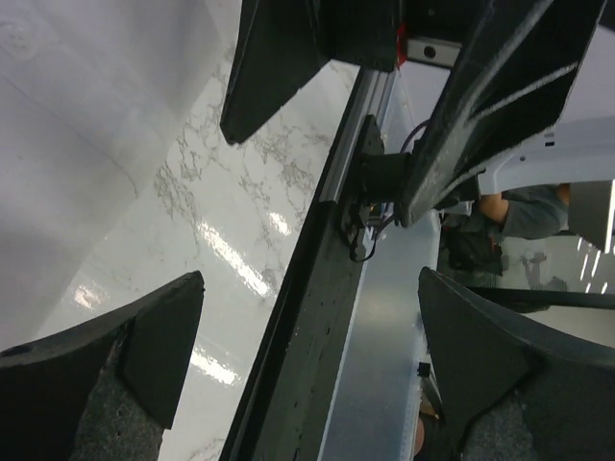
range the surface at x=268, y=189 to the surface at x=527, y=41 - 8.8 inches
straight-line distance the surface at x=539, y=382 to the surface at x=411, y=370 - 28.4 inches
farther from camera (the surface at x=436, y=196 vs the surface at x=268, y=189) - the surface at x=268, y=189
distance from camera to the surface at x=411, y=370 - 28.8 inches
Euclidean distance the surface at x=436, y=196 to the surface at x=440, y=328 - 1.7 inches
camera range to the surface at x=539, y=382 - 2.7 inches
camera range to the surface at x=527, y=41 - 4.8 inches
